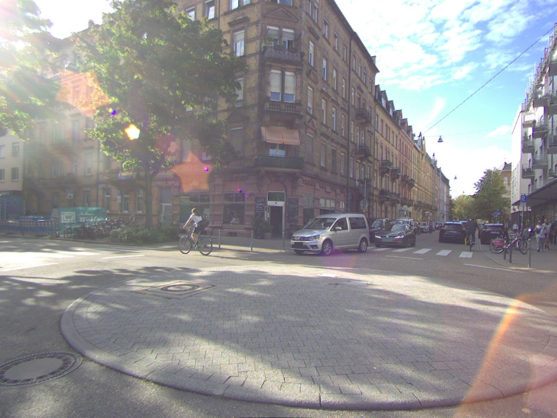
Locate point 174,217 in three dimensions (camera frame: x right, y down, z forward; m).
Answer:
(-8.14, 0.64, 26.94)

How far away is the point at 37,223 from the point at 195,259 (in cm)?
1848

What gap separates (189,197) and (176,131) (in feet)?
37.4

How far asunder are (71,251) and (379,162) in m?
39.3

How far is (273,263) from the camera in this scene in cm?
993

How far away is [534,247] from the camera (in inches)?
755

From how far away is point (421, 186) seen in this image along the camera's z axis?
79806 millimetres

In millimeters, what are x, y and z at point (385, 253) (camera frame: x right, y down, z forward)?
(4418, 1776, 14145)

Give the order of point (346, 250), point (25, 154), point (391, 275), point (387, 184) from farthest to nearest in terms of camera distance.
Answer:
1. point (387, 184)
2. point (25, 154)
3. point (346, 250)
4. point (391, 275)

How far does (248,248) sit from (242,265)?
7.30 m

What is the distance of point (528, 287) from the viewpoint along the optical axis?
7565 mm

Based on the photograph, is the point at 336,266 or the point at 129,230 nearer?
the point at 336,266

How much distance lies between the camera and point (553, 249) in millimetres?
17883

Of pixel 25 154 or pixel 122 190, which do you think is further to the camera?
pixel 25 154

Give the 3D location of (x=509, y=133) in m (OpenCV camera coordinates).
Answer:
(43.40, -13.58, 64.64)

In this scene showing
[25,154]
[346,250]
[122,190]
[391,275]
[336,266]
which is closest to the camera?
[391,275]

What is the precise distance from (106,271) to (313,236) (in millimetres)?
8126

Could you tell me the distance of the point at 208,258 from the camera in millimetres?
11425

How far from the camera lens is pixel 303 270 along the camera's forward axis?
8.39 metres

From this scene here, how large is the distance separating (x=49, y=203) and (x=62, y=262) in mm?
32241

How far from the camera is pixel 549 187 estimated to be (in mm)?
22243

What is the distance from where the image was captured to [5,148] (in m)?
42.2
